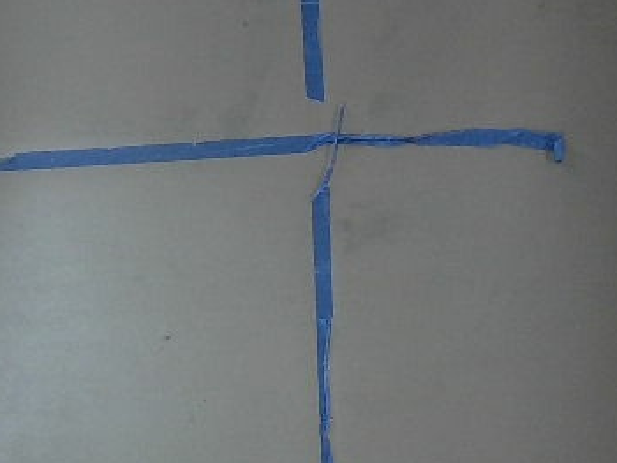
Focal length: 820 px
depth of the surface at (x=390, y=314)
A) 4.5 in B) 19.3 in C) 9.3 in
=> B)
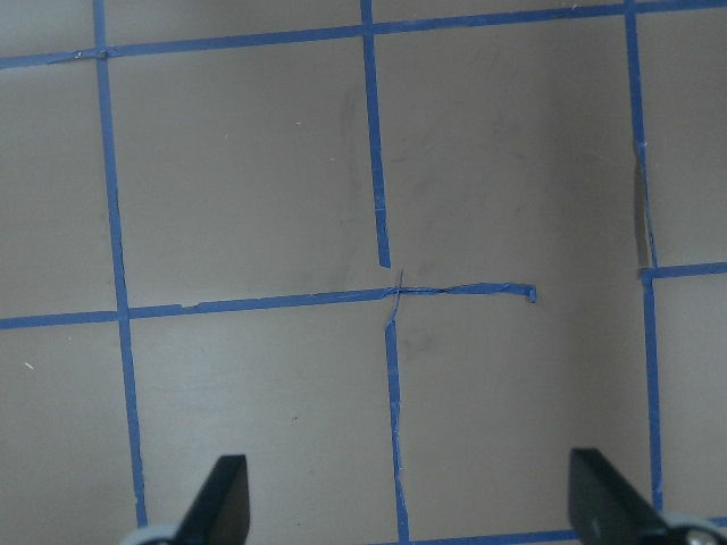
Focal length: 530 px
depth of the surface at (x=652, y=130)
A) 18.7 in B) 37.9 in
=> A)
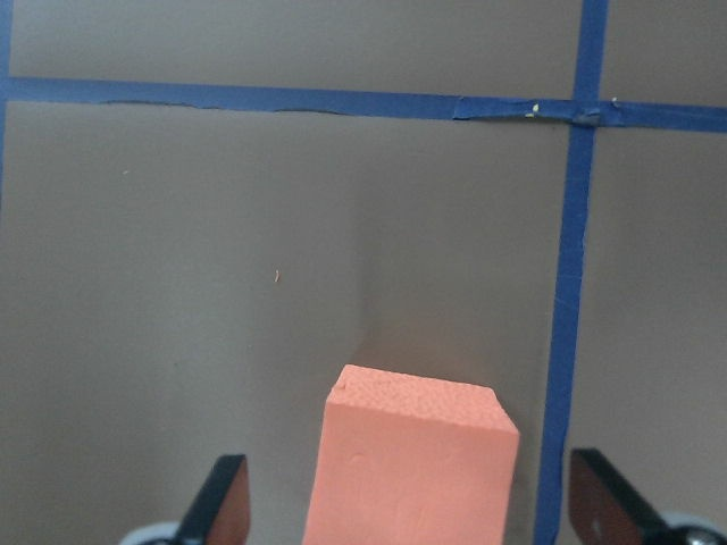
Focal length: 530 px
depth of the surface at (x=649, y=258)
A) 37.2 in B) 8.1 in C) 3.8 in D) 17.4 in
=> B)
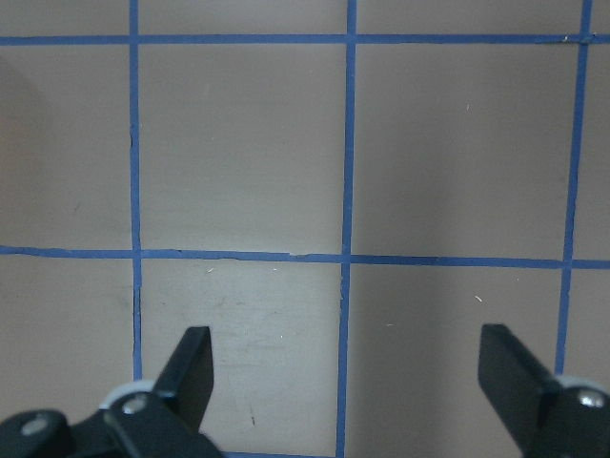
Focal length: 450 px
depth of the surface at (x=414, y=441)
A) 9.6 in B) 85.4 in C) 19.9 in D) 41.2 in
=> C)
